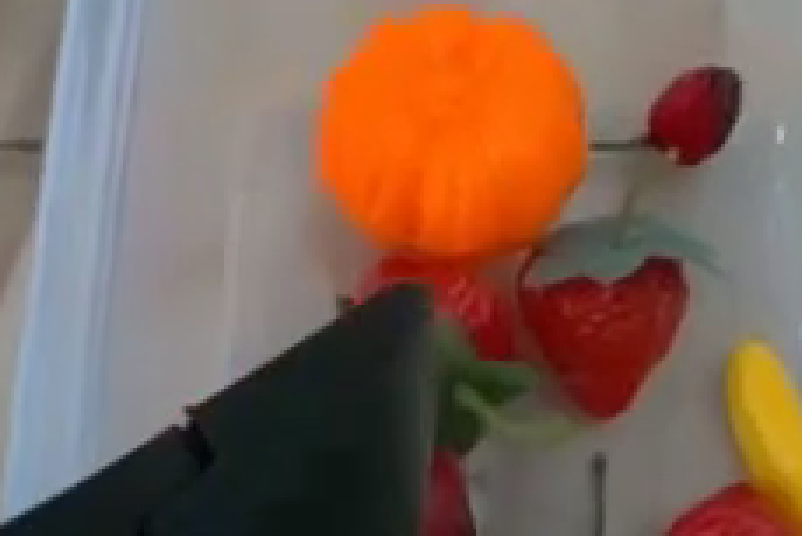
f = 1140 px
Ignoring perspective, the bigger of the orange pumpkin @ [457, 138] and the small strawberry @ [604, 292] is the orange pumpkin.
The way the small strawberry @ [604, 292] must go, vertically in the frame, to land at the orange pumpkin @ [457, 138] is up.
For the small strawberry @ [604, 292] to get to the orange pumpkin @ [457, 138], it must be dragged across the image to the left.
